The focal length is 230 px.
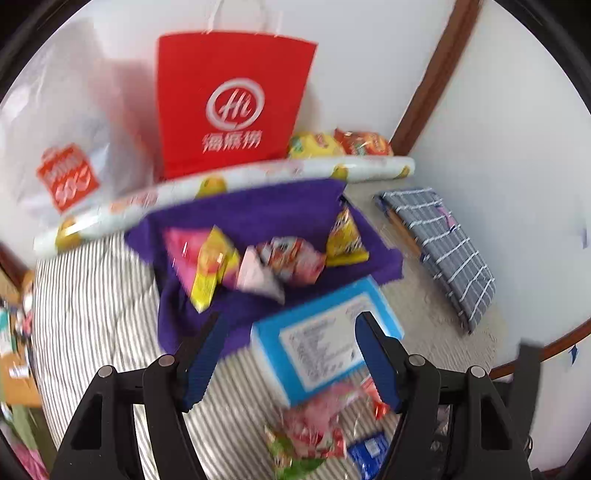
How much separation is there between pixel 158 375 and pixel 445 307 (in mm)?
447

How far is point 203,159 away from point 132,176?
4.83 inches

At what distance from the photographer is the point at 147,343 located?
209 millimetres

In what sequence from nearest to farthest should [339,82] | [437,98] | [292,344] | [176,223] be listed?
[292,344]
[176,223]
[339,82]
[437,98]

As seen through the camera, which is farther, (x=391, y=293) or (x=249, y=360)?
(x=391, y=293)

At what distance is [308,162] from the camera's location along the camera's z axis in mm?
401

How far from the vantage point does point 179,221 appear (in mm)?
307

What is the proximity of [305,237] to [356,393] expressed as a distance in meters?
0.237

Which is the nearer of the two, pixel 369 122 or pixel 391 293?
pixel 391 293

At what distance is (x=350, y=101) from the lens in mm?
505

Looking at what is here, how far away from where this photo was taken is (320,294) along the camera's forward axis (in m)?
0.301

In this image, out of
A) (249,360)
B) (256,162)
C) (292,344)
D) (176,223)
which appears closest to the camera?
(292,344)

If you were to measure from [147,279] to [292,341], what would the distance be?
210mm

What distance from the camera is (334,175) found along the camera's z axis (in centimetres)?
43.1

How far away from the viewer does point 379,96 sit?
0.521 m

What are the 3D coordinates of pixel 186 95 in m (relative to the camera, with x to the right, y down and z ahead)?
(-0.144, -0.200, 0.237)

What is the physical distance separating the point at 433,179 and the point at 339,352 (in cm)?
68.3

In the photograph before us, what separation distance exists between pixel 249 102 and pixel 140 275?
29.3 centimetres

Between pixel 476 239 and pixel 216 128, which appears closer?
pixel 216 128

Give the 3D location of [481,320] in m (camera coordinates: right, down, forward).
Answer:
(0.410, 0.165, 0.352)

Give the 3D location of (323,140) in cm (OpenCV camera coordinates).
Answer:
(6.5, -23.3, 49.5)

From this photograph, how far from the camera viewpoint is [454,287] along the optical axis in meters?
0.343

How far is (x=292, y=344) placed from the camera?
200 millimetres
